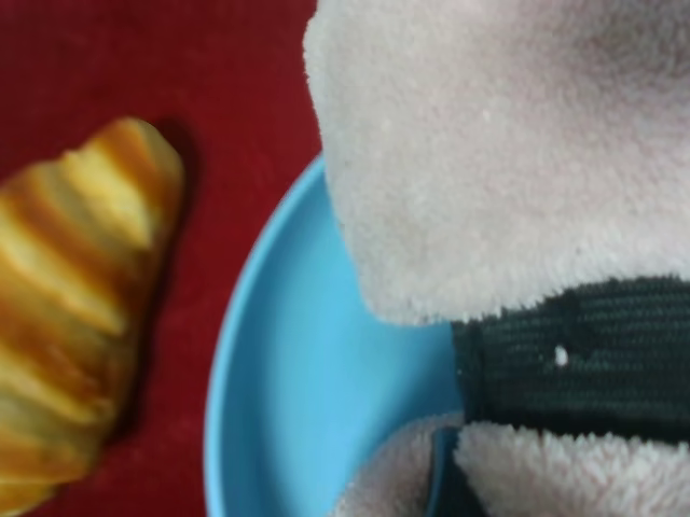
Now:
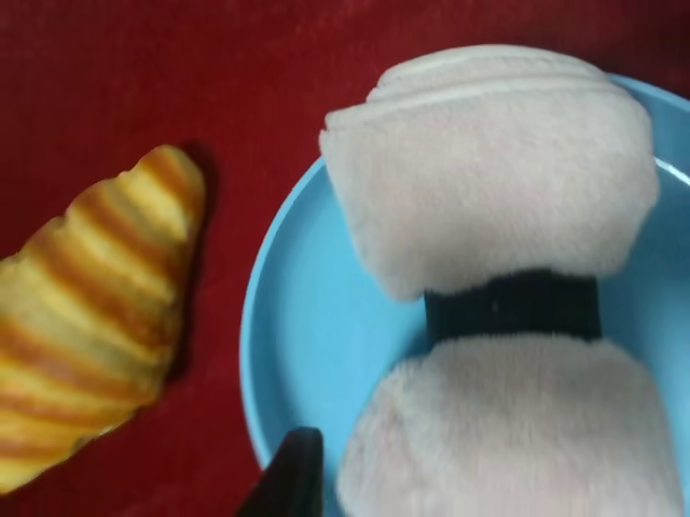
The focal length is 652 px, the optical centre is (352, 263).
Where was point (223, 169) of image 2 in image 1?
[208, 154]
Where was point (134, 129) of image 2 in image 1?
[94, 97]
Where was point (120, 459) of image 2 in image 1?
out of view
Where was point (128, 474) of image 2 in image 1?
out of view
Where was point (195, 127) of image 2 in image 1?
[175, 97]
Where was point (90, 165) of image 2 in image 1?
[33, 141]
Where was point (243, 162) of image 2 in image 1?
[234, 145]
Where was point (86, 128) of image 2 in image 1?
[33, 94]
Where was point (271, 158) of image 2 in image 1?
[272, 142]
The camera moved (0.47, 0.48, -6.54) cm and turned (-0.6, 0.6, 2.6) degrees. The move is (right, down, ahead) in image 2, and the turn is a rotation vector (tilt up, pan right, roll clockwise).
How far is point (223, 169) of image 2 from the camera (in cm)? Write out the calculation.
Same point in image 1: (208, 154)
Lens distortion: small
Corrected for the turn = (208, 154) rotated by (0.6, -0.6, -2.6) degrees = (196, 154)
Parallax in x = 196 − 223 = -27 px
Pixels from centre = 196 − 352 = -156 px
Depth = (focal length × move right − pixels from centre × move ahead) ÷ parallax = (652 × 0.47 − (-156) × (-6.54)) ÷ (-27) = (306.44 − 1020.24) ÷ (-27) = -713.8 ÷ (-27) = 26.4 cm
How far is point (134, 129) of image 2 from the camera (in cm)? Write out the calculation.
Same point in image 1: (94, 97)
Lens distortion: small
Corrected for the turn = (94, 97) rotated by (0.6, -0.6, -2.6) degrees = (78, 101)
Parallax in x = 78 − 134 = -56 px
Pixels from centre = 78 − 352 = -274 px
Depth = (focal length × move right − pixels from centre × move ahead) ÷ parallax = (652 × 0.47 − (-274) × (-6.54)) ÷ (-56) = (306.44 − 1791.96) ÷ (-56) = -1485.52 ÷ (-56) = 26.5 cm
